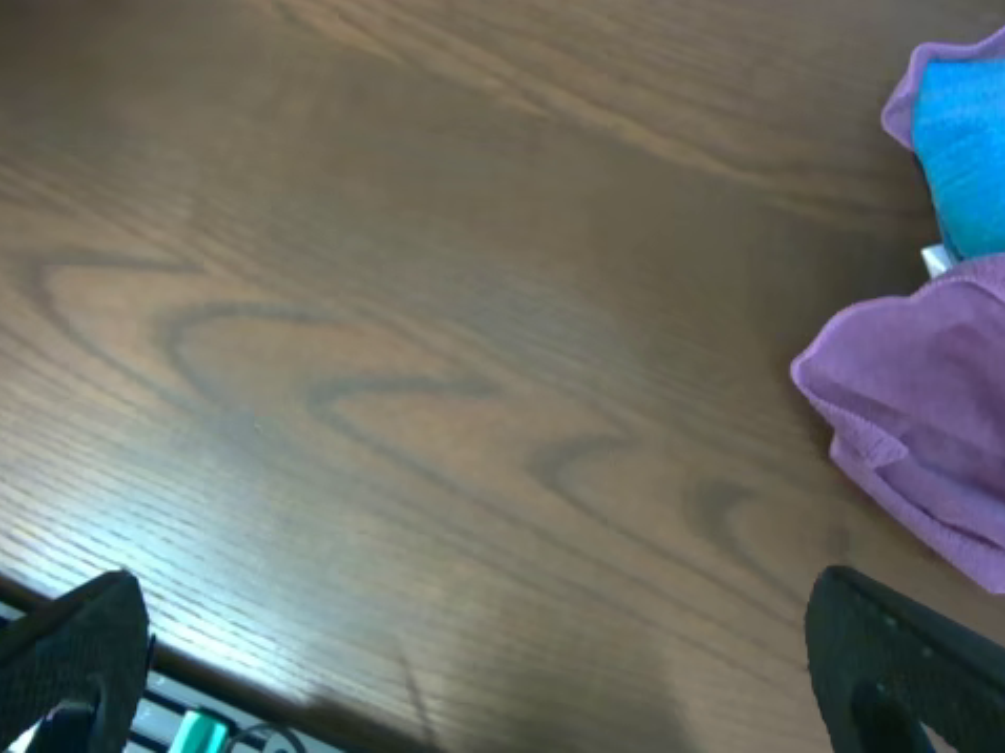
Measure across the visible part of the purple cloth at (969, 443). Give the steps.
Actual size ≈ 17.2 cm
Endpoints: (969, 261), (969, 575)
Apparent size = 575 − 261 = 314 px
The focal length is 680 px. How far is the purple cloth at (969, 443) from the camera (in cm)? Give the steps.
Depth = focal length × actual size ÷ apparent size = 680 × 17.2 ÷ 314 = 37.2 cm
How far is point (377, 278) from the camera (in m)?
0.416
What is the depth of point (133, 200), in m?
0.424
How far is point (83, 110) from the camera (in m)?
0.437
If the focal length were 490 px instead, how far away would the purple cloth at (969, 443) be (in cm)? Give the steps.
Depth = focal length × actual size ÷ apparent size = 490 × 17.2 ÷ 314 = 26.8 cm
